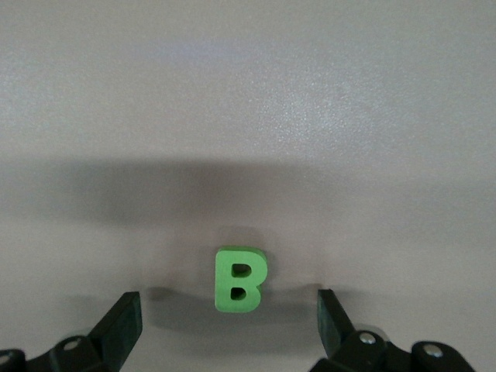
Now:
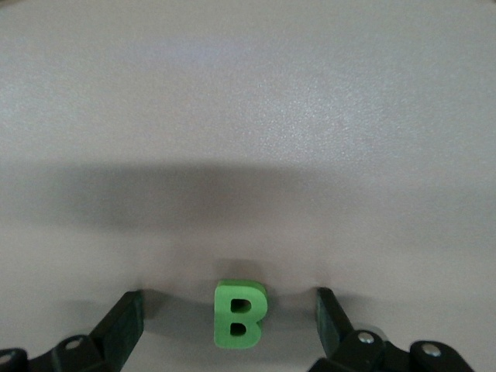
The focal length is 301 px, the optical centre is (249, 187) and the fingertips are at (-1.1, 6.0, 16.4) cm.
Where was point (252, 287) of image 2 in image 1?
[252, 252]
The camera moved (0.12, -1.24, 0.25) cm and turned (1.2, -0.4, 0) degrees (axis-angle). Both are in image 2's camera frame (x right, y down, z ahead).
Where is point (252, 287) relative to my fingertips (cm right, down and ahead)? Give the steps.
Same point in image 1: (252, 252)
Lens distortion: small
Without the rotation = (252, 252) rotated by (-1.2, 0.4, 0) degrees = (254, 259)
Shift in y = 259 - 287 = -28 px
Pixels from centre = 259 - 187 = 72 px
Depth = (focal length * move down - pixels from centre * move ahead) / shift = (301 * (-1.24) - 72 * 0.25) / (-28) = (-373.24 - 18) / (-28) = -391.24 / (-28) = 14.0 cm
Right of the camera = (x - centre x) * depth / focal length = (252 - 249) * 14.0 / 301 = 0.1 cm
Down from the camera = (y - centre y) * depth / focal length = (287 - 187) * 14.0 / 301 = 4.7 cm
Offset = (right, down, depth) - fingertips = (0.1, 4.7, 14.0) - (-1.1, 6.0, 16.4) = (1.2, -1.3, -2.4) cm
Between the fingers? maybe
